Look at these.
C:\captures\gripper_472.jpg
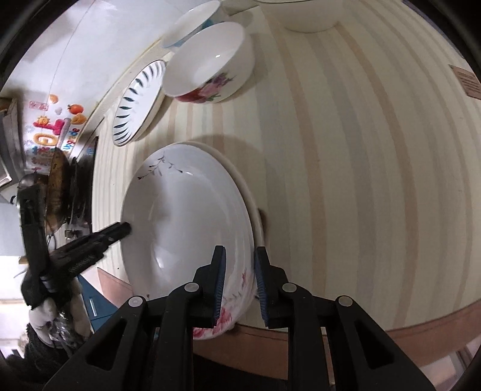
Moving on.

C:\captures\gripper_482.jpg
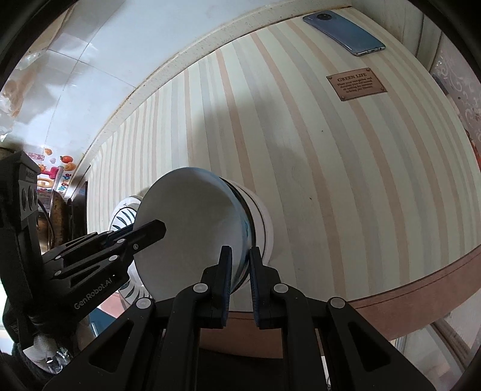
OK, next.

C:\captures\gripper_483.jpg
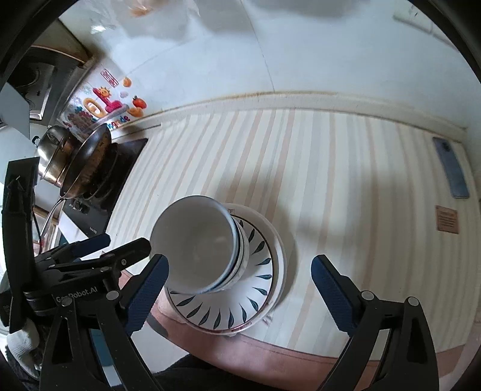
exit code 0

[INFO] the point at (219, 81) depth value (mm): 375
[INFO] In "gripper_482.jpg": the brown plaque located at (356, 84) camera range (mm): 166
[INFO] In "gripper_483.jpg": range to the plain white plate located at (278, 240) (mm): 245
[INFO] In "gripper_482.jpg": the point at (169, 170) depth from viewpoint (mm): 296
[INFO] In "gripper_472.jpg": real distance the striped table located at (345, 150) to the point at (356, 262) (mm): 94
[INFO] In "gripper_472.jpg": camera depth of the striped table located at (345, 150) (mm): 133
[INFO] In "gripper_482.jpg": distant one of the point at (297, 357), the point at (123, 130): point at (123, 130)
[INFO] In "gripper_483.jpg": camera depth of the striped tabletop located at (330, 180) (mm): 290
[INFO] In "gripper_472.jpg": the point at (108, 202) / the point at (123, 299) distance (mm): 215
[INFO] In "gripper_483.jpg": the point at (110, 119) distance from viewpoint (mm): 609
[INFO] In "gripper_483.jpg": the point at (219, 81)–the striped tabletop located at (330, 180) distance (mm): 337
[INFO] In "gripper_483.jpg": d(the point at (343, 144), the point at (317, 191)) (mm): 119
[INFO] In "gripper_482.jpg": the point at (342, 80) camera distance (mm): 175
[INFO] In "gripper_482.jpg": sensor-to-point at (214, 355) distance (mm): 220
